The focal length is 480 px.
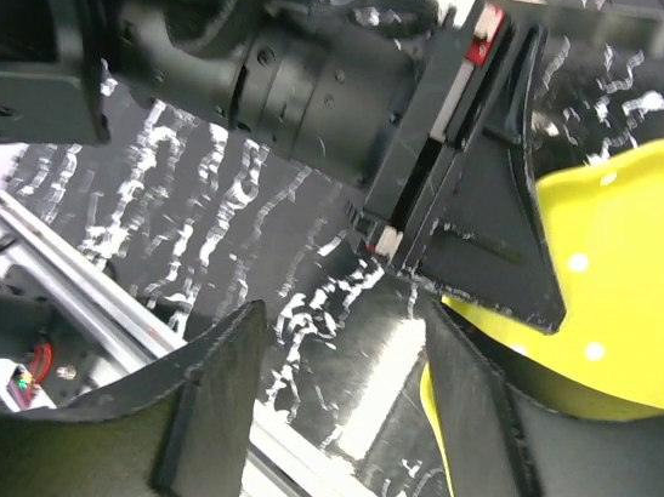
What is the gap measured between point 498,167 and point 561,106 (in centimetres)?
15.9

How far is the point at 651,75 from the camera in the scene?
0.276m

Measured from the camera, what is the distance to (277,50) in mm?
161

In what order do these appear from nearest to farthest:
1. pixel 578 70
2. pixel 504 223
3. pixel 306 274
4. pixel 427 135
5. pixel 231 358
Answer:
pixel 231 358 < pixel 427 135 < pixel 504 223 < pixel 578 70 < pixel 306 274

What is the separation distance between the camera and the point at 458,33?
0.501 ft

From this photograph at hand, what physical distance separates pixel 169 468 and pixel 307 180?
1.058 feet

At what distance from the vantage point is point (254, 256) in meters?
0.389

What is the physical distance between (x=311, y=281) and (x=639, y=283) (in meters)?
0.217

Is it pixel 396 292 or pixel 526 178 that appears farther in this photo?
pixel 396 292

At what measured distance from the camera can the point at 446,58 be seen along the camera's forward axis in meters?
0.154

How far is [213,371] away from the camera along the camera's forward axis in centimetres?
9.4

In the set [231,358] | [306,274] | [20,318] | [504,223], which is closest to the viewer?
[231,358]

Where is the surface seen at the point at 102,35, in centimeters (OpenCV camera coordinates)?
(-7.6, -7.1, 16.0)

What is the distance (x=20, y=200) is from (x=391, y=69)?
0.589 metres

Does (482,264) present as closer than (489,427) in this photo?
No

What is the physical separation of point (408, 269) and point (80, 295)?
0.429 metres

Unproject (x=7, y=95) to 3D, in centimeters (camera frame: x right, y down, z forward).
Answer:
(-9.6, -4.6, 14.3)

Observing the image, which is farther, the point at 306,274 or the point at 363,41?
the point at 306,274

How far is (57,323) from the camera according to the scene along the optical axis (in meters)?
0.480

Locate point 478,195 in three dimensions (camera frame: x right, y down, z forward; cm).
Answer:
(5.6, -2.0, 17.8)

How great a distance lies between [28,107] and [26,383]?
445 mm

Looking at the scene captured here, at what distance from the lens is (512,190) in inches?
7.09

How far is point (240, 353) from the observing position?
11.7 centimetres
